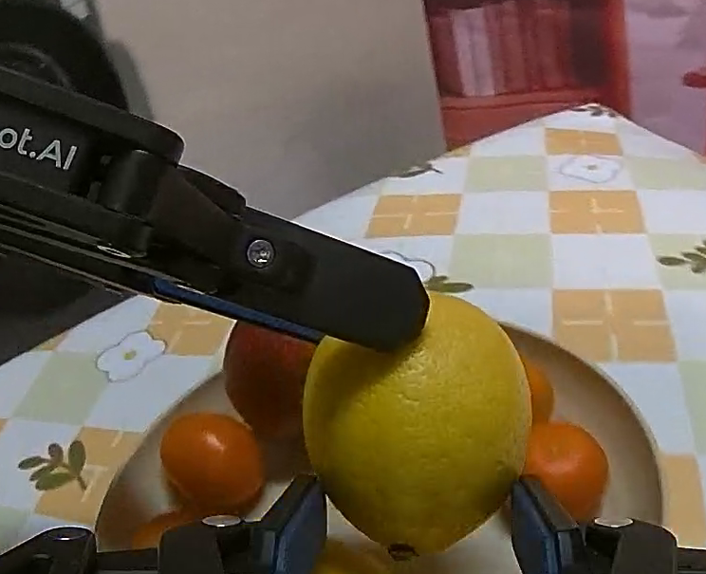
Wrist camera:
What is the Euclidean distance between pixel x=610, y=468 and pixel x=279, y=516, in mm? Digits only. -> 145
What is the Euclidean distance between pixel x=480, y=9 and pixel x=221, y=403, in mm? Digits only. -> 558
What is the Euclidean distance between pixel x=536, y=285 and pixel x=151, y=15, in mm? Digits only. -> 1000
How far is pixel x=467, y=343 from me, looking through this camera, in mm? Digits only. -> 140
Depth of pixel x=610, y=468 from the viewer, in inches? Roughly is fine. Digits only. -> 9
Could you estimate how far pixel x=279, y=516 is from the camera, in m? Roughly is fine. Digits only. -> 0.12
